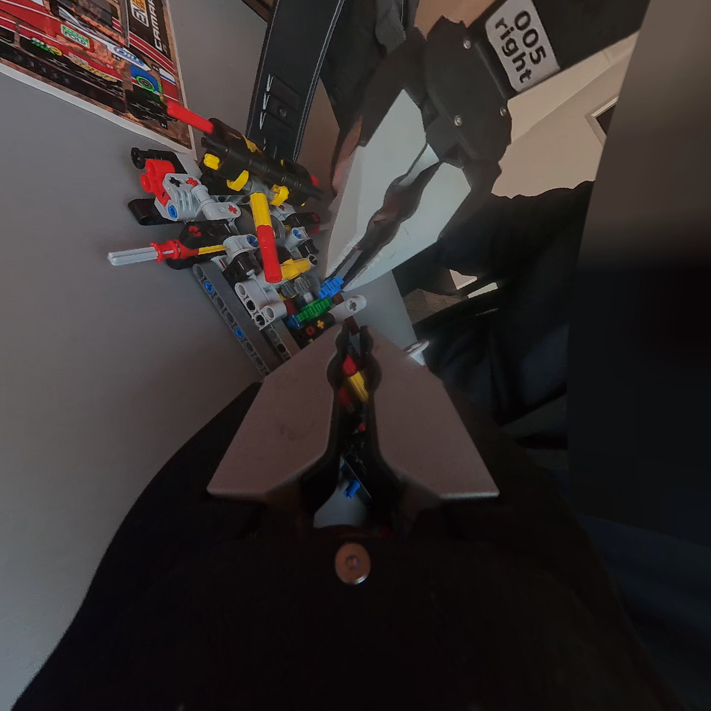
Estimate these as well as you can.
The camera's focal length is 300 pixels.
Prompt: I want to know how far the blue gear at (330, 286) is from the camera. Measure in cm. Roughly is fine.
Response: ~14 centimeters

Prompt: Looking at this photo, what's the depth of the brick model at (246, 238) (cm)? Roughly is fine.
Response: ~13 centimeters

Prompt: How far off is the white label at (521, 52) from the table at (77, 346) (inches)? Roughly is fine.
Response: ~9 inches

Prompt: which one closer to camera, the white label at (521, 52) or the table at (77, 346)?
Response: the table

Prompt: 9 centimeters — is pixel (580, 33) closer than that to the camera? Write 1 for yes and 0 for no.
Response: 0

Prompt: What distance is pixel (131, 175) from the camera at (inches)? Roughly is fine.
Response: ~5 inches

